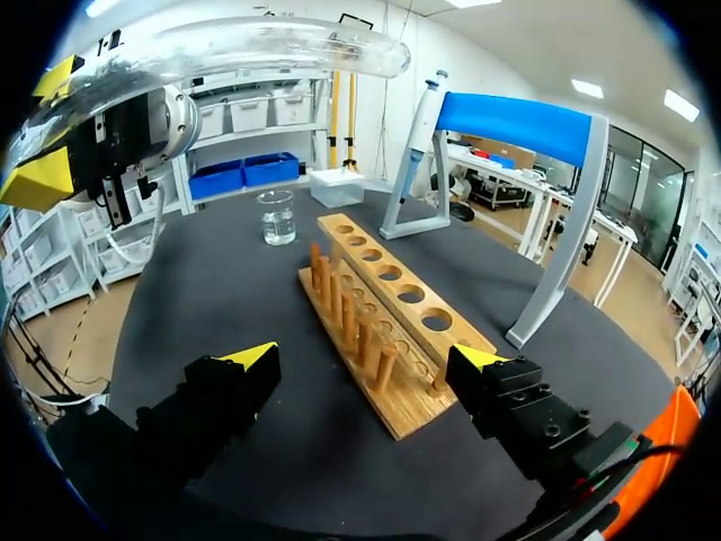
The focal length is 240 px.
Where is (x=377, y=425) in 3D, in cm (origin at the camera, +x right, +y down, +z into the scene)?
(1.1, 13.4, 16.2)

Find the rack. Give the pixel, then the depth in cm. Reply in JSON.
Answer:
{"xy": [383, 321], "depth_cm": 24.4}

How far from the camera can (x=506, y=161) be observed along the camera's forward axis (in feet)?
5.496

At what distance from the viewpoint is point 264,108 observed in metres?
1.259

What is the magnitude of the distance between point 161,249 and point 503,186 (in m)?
3.439

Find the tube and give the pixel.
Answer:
(260,51)

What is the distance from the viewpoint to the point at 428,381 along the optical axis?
0.185m

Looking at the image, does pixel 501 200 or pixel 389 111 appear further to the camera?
pixel 501 200

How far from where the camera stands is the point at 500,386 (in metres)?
0.069

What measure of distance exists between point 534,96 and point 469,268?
587.3cm

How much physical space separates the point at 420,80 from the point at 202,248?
3.016 meters

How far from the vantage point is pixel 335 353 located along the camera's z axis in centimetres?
22.5

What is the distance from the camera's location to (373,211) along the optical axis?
53.7 centimetres

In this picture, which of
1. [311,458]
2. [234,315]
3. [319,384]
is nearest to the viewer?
[311,458]

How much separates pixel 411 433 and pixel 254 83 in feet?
6.691

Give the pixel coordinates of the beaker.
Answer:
(276, 218)

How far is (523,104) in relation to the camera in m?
0.190

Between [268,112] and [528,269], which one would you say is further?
[268,112]

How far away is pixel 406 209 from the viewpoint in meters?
0.558

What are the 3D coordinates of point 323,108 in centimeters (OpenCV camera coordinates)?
(-37.6, -140.3, 181.7)
